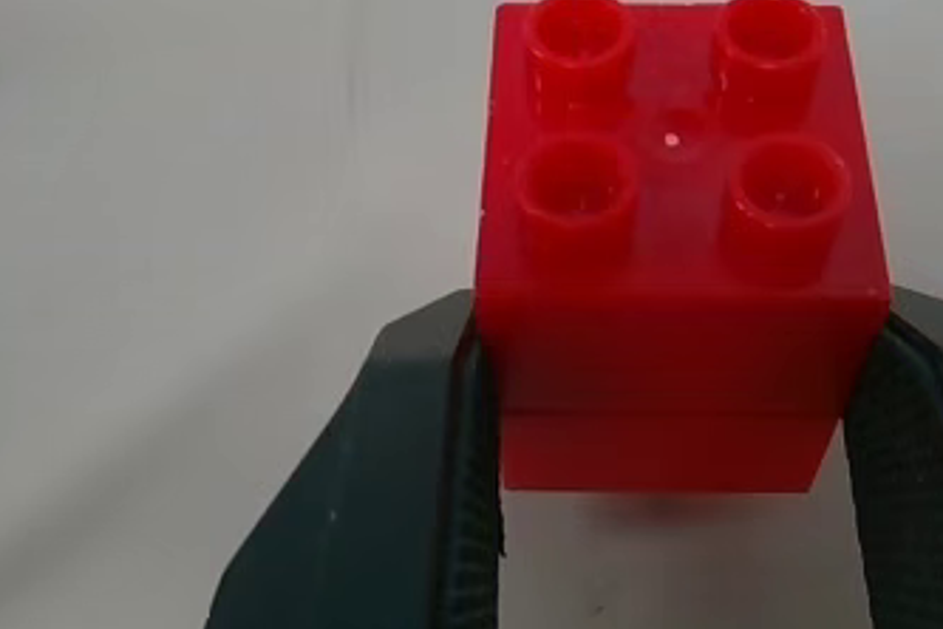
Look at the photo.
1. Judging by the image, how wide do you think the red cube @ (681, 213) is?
3.0 cm.
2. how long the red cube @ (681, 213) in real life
4.2 cm.
